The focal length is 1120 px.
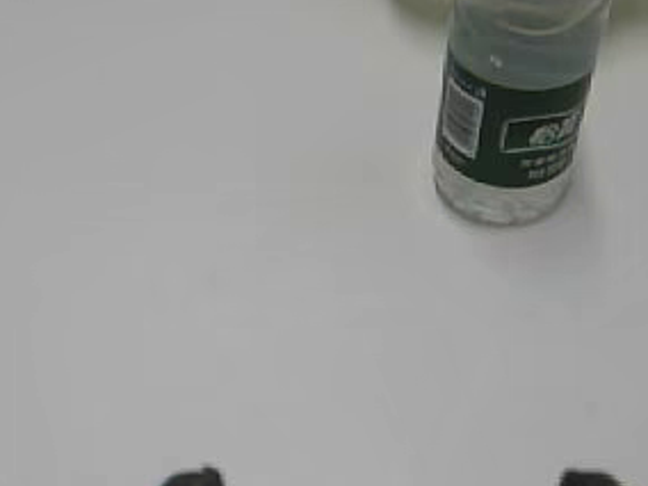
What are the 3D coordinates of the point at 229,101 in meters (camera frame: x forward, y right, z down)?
(0.524, -0.044, -0.066)

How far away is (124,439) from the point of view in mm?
401

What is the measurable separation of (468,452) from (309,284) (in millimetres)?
97

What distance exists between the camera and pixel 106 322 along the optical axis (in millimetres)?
436

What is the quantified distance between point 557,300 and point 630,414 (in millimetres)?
57

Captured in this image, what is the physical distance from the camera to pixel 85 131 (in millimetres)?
509

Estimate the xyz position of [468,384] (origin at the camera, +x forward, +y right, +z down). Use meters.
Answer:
(0.418, 0.054, 0.053)

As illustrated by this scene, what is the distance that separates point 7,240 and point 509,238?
207mm

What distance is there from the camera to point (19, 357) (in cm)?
42.5

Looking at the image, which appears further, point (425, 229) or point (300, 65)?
point (300, 65)

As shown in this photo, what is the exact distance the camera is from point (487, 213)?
46.6 centimetres

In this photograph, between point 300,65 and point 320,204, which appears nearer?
point 320,204

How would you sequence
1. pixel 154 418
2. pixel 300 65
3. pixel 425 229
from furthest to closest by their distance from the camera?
pixel 300 65
pixel 425 229
pixel 154 418

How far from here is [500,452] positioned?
1.306 ft

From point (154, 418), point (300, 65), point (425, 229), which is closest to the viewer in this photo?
point (154, 418)

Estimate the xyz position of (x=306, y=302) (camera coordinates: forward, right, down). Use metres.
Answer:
(0.444, -0.007, 0.023)

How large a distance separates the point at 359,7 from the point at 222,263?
0.18 metres

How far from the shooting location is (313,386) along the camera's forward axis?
1.366 ft

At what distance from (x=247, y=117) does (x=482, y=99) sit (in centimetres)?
13.3

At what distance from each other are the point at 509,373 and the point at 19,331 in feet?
0.61

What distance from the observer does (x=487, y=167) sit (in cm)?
44.7

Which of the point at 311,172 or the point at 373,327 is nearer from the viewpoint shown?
the point at 373,327

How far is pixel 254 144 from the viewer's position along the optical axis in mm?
504
